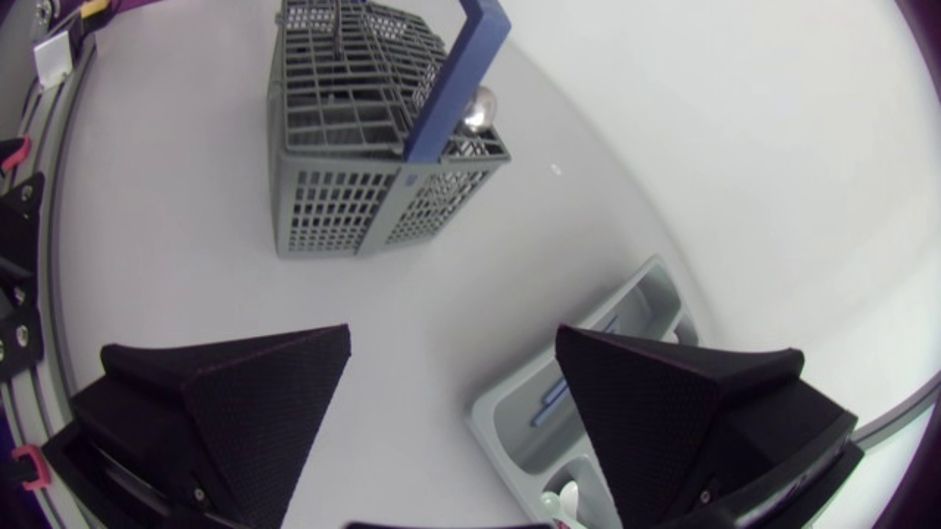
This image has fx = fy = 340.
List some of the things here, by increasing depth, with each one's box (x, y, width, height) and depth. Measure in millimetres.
- gray cutlery basket: [268, 0, 242, 257], 184 mm
- gray cutlery tray: [466, 257, 232, 272], 246 mm

